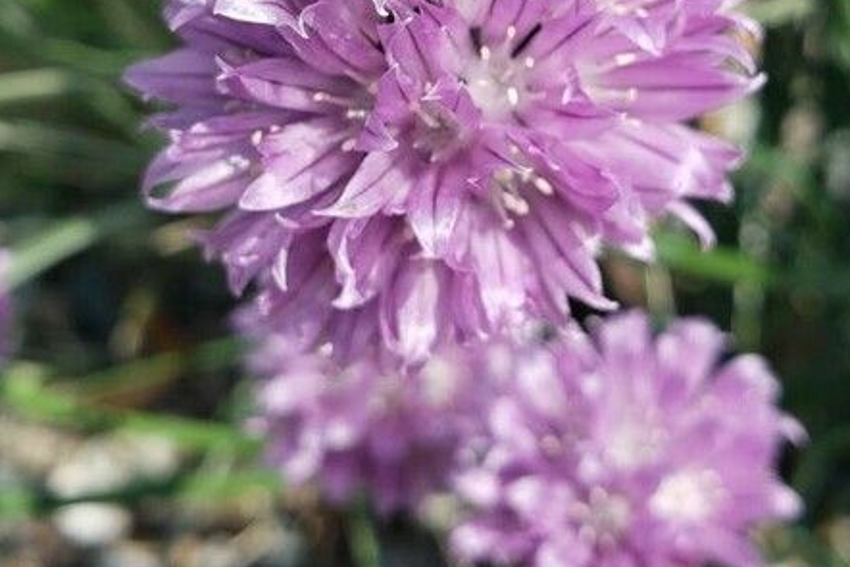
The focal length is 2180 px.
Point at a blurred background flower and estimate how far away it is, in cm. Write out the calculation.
Position in the image: (625, 469)
Opposite edges: (460, 554), (775, 385)
Apparent span = sqrt((775 - 460)**2 + (554 - 385)**2) = 357 px
True span ~ 3.1 cm
Distance = focal length * true span / apparent span = 2180 * 3.1 / 357 = 18.9 cm
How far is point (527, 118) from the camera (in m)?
0.156
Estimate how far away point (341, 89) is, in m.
0.156
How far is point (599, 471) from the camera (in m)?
0.188
